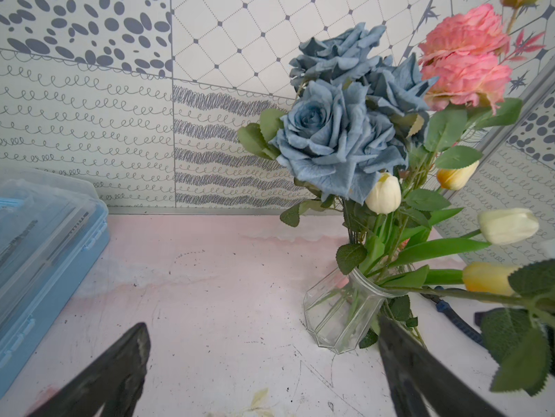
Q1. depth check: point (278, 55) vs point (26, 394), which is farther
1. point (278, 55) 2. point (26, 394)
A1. 1

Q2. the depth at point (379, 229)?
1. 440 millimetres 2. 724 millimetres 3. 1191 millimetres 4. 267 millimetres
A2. 4

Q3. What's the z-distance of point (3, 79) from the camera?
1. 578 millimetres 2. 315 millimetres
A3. 2

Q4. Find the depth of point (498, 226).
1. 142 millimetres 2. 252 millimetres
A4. 2

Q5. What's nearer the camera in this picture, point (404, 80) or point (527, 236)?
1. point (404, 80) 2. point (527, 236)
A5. 1

